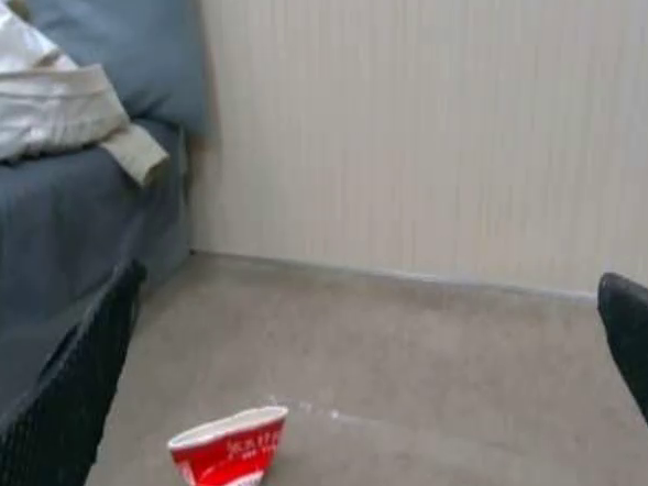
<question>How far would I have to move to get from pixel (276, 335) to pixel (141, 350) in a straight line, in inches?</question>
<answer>roughly 10.1 in</answer>
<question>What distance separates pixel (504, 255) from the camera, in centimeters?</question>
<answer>I'd estimate 112.2 cm.</answer>
